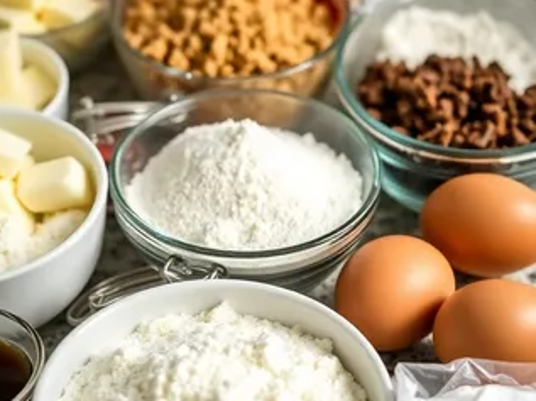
depth to the glass bowl of flour at x=246, y=186: 0.759 metres.
depth to the small glass bowl at x=269, y=115: 0.824 metres.
depth to the point at x=259, y=214: 0.756 metres.
depth to the point at x=465, y=259: 0.755 metres.
depth to the point at x=521, y=203: 0.743 metres.
depth to the point at x=273, y=303: 0.713 metres.
the small glass bowl at x=269, y=115 → the glass bowl of flour at x=246, y=186 length: 0.075 metres.
